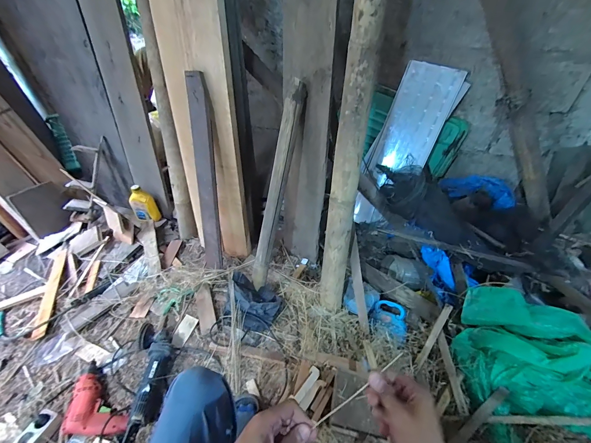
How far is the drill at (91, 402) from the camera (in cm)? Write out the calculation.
Edges: (93, 362), (93, 436)
Physical size: about 21.8 cm
Apparent size = 436 - 362 = 74 px
Focal length: about 270 px
Depth = focal length * physical size / apparent size = 270 * 21.8 / 74 = 79.5 cm
